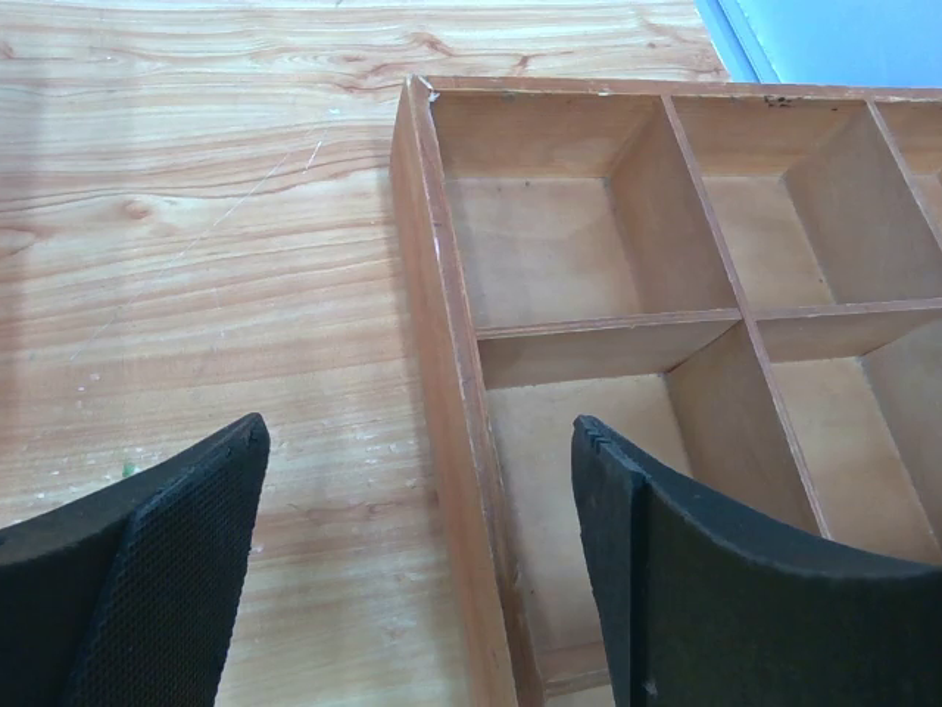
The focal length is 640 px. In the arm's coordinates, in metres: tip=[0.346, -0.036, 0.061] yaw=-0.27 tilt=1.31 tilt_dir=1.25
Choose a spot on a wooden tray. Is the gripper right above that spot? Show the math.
Wooden tray: pixel (454, 368)
Where the gripper would land: (397, 482)
Offset right in the image ≈ 0.009 m
Offset up in the image ≈ 0.019 m
Image right, in the arm's axes = (cos(yaw), sin(yaw)) = (cos(-0.27), sin(-0.27)) = (0.964, -0.267)
Image up, in the arm's axes = (-sin(yaw), cos(yaw)) = (0.267, 0.964)
Move = offset right * image right + offset up * image up = 0.009 * (0.964, -0.267) + 0.019 * (0.267, 0.964) = (0.014, 0.016) m
Target = tip + move = (0.346, -0.036) + (0.014, 0.016) = (0.360, -0.020) m
Distance to move = sqrt(0.014^2 + 0.016^2) = 0.021 m
Lined up (within 0.02 m)? 0.021 >= 0.02, so no
